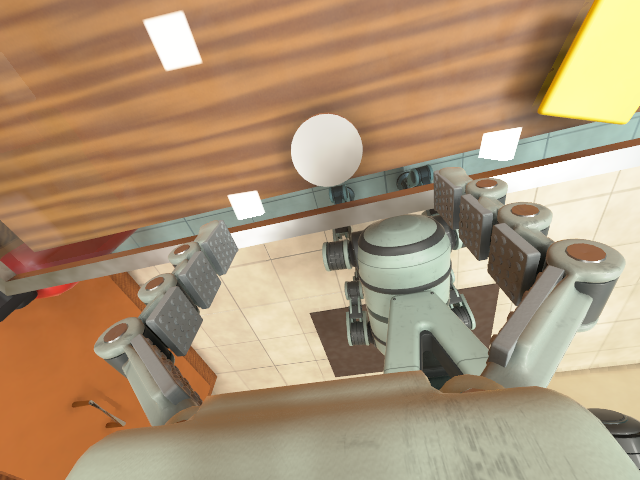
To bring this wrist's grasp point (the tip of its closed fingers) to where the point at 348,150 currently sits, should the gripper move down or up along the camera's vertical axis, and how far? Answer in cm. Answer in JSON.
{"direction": "up", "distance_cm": 8.0}

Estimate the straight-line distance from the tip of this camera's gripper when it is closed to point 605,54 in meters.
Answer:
0.29

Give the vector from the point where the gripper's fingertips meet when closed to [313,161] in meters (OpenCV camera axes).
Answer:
(-0.011, -0.070, 0.136)

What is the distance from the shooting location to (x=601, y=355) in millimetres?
1836

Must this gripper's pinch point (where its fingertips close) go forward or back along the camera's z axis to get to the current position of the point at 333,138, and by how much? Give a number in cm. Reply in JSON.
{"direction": "forward", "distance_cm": 12.3}

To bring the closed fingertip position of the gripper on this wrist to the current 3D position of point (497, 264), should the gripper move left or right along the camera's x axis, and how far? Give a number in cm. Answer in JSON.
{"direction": "right", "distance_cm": 5.8}

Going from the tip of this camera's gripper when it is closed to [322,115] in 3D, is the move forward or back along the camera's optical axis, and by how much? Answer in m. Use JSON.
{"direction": "forward", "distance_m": 0.111}

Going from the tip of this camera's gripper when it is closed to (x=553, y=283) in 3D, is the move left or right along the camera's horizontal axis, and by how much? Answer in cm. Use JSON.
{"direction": "right", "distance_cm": 5.4}

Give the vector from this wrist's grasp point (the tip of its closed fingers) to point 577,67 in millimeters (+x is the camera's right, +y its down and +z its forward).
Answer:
(224, -137, 84)

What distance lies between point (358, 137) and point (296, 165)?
0.235 ft

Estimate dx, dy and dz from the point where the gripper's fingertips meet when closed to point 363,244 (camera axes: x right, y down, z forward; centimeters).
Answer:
(11.3, 2.7, 55.9)

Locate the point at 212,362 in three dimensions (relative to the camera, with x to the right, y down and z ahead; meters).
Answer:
(-0.798, 0.909, 1.958)

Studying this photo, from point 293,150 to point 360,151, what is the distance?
0.232 feet

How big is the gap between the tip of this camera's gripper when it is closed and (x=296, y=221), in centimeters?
17.2

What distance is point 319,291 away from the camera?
60.29 inches

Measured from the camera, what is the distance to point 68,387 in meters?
1.07

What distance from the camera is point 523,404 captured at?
3.5cm

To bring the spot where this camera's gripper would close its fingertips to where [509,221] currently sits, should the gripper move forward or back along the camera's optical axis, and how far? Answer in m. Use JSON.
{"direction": "back", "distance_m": 0.061}

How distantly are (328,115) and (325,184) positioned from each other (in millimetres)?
72

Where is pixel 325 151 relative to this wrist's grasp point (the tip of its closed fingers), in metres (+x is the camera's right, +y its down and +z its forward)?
(0.002, -0.079, 0.130)
